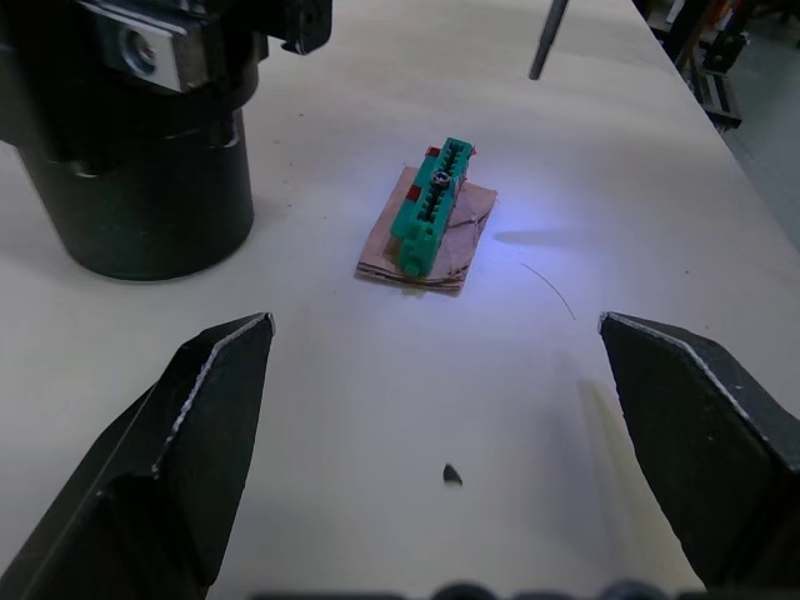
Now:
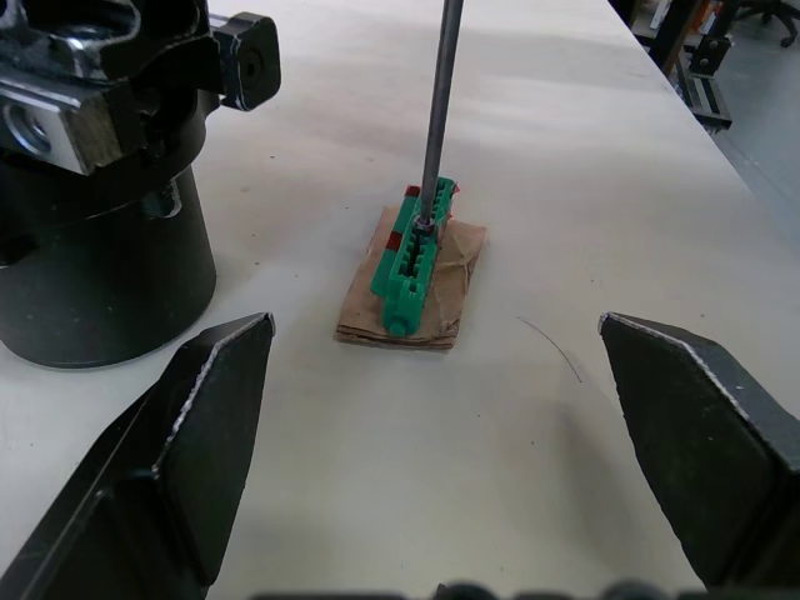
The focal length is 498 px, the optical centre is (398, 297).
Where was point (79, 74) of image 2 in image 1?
[184, 7]
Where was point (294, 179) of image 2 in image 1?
[322, 135]
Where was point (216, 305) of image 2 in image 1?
[253, 239]
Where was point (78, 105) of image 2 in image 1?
[183, 33]
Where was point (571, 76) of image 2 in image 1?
[584, 58]
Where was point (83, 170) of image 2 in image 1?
[180, 88]
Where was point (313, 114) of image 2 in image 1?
[339, 78]
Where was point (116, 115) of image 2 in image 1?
[207, 45]
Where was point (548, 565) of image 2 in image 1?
[539, 457]
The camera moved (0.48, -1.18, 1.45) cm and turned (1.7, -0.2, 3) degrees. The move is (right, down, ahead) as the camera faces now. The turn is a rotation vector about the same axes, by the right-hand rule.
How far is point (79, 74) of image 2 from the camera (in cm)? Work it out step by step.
In image 1: (184, 7)
Lens distortion: small
Corrected for the turn = (184, 7) rotated by (-1.7, 0.2, -3) degrees = (175, 38)
Disparity in x = 175 - 79 = 96 px
Pixels from centre = 175 - 398 = -223 px
Depth = (focal length * move right - pixels from centre * move ahead) / disparity = (498 * 0.48 - (-223) * 1.45) / 96 = (239.04 - (-323.35)) / 96 = 562.39 / 96 = 5.9 cm
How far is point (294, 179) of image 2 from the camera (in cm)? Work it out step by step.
In image 1: (322, 135)
Lens distortion: small
Corrected for the turn = (322, 135) rotated by (-1.7, 0.2, -3) degrees = (317, 155)
Disparity in y = 155 - 179 = -24 px
Pixels from centre = 155 - 297 = -142 px
Depth = (focal length * move down - pixels from centre * move ahead) / disparity = (498 * (-1.18) - (-142) * 1.45) / (-24) = (-587.64 - (-205.9)) / (-24) = -381.74 / (-24) = 15.9 cm
